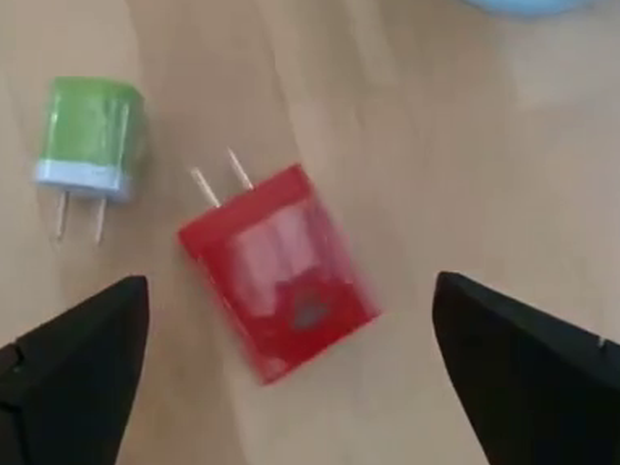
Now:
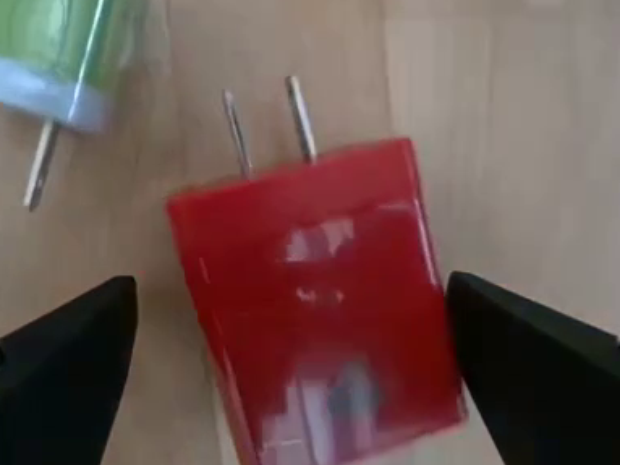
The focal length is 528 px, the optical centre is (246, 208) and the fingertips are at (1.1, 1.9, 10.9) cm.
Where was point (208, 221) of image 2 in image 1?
[202, 233]
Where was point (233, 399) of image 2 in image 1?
[240, 328]
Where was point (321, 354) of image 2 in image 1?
[282, 292]
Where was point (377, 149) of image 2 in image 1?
[283, 173]
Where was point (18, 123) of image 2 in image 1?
[83, 203]
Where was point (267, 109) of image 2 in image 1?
[223, 170]
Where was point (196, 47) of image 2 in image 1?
[177, 143]
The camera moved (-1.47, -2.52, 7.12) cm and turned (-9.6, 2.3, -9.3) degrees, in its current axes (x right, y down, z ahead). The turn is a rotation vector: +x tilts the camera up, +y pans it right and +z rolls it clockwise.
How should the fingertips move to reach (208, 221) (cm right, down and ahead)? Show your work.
In image 1: (202, 233)
Lens distortion: small
Corrected for the turn = (202, 233) rotated by (9.6, -2.3, 9.3) degrees = (184, 135)
Shift in y = 135 - 221 = -86 px
Pixels from centre = 135 - 208 = -73 px
Depth = (focal length * move down - pixels from centre * move ahead) / shift = (528 * (-2.52) - (-73) * 7.12) / (-86) = (-1330.56 - (-519.76)) / (-86) = -810.8 / (-86) = 9.4 cm
Right of the camera = (x - centre x) * depth / focal length = (208 - 246) * 9.4 / 528 = -0.7 cm
Down from the camera = (y - centre y) * depth / focal length = (221 - 208) * 9.4 / 528 = 0.2 cm
Offset = (right, down, depth) - fingertips = (-0.7, 0.2, 9.4) - (1.1, 1.9, 10.9) = (-1.8, -1.7, -1.5) cm
Would closing now pinch that exact spot? no
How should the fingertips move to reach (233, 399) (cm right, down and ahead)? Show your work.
In image 1: (240, 328)
Lens distortion: small
Corrected for the turn = (240, 328) rotated by (9.6, -2.3, 9.3) degrees = (207, 234)
Shift in y = 234 - 399 = -165 px
Pixels from centre = 234 - 208 = 26 px
Depth = (focal length * move down - pixels from centre * move ahead) / shift = (528 * (-2.52) - 26 * 7.12) / (-165) = (-1330.56 - 185.12) / (-165) = -1515.68 / (-165) = 9.2 cm
Right of the camera = (x - centre x) * depth / focal length = (233 - 246) * 9.2 / 528 = -0.2 cm
Down from the camera = (y - centre y) * depth / focal length = (399 - 208) * 9.2 / 528 = 3.3 cm
Offset = (right, down, depth) - fingertips = (-0.2, 3.3, 9.2) - (1.1, 1.9, 10.9) = (-1.3, 1.4, -1.7) cm
Would closing now pinch that exact spot? yes
